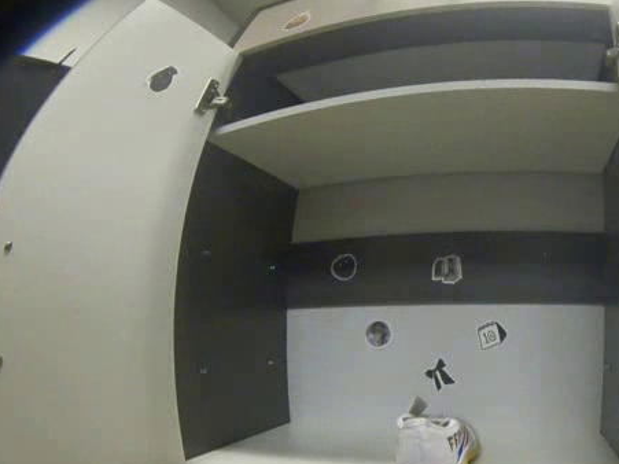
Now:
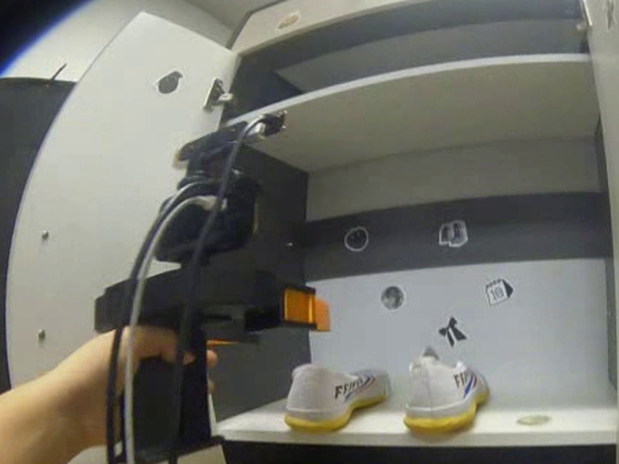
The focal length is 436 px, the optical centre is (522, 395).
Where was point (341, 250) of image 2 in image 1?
[326, 278]
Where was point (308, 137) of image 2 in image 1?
[302, 152]
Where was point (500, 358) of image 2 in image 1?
[488, 407]
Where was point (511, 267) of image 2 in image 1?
[506, 309]
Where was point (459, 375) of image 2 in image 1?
[452, 436]
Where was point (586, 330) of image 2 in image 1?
[583, 379]
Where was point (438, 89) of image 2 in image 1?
[448, 111]
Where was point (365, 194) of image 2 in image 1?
[357, 219]
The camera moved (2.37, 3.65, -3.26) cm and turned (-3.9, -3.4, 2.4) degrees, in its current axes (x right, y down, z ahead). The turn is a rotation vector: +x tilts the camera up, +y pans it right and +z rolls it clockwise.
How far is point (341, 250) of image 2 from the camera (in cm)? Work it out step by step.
Match in image 1: (326, 278)
Lens distortion: too large to triangulate
Depth ≈ 58.7 cm
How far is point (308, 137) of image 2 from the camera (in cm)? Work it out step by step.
Match in image 1: (302, 152)
Lens distortion: too large to triangulate
Depth ≈ 42.8 cm
